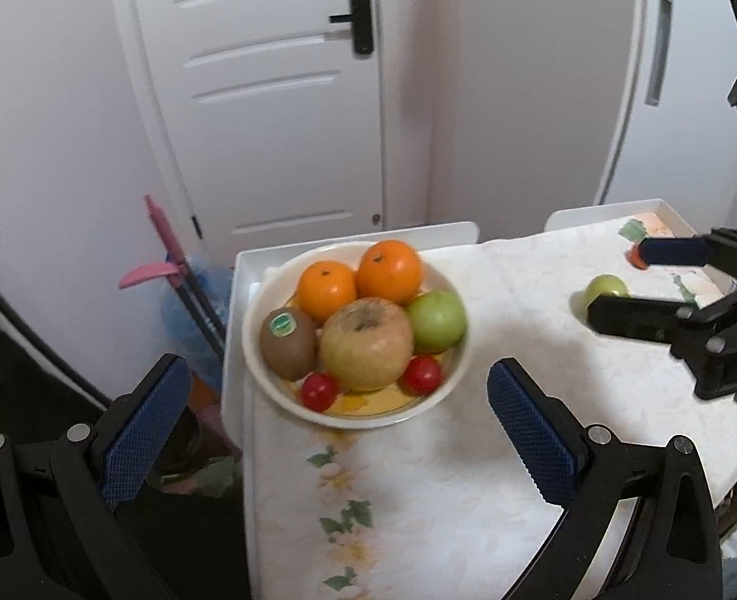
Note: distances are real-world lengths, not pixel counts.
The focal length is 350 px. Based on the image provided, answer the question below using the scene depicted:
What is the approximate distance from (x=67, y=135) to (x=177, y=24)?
507 mm

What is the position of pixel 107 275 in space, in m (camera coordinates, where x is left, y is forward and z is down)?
(0.643, 0.702, -0.042)

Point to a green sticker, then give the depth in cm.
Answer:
[282,324], 28.2 cm

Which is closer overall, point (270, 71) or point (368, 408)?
point (368, 408)

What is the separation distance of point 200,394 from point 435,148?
1192 millimetres

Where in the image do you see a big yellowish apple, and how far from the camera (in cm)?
[365, 344], 24.3 cm

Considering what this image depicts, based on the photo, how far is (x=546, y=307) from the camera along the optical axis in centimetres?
34.2

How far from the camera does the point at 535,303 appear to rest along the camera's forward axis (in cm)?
34.6

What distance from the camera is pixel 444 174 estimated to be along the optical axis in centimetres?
116.6

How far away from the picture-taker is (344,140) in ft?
3.685

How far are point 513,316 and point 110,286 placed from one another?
873 mm

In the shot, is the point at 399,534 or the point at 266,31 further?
the point at 266,31

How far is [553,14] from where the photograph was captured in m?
0.404

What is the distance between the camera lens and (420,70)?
975 mm

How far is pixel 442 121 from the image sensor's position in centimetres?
106.0

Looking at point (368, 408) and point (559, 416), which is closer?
point (559, 416)

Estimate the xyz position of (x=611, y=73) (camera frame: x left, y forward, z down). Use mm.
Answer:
(-379, 354, -320)

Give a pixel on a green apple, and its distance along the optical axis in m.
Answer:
(436, 321), 0.276 m

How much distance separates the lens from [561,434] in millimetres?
74

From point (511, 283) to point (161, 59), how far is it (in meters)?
1.128
